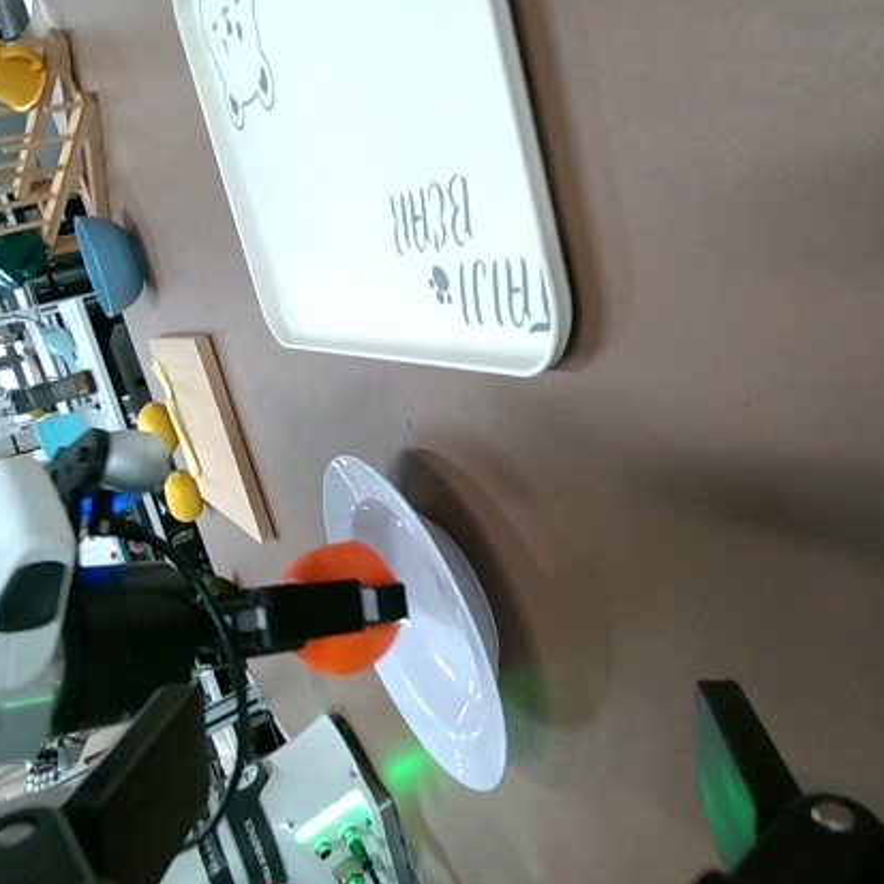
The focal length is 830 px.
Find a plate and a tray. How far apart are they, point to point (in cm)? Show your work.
Plate: pixel (439, 668), depth ≈ 54.7 cm
Tray: pixel (343, 16), depth ≈ 39.4 cm
Gap across the image ≈ 36.4 cm
Depth gap = 54.7 - 39.4 = 15.3 cm
Straight-line distance = √(gap across the image² + depth gap²) = √(36.4² + 15.3²) = 39.5 cm
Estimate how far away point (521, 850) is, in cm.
57.0
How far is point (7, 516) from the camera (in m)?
0.351
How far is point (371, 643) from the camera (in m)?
0.495
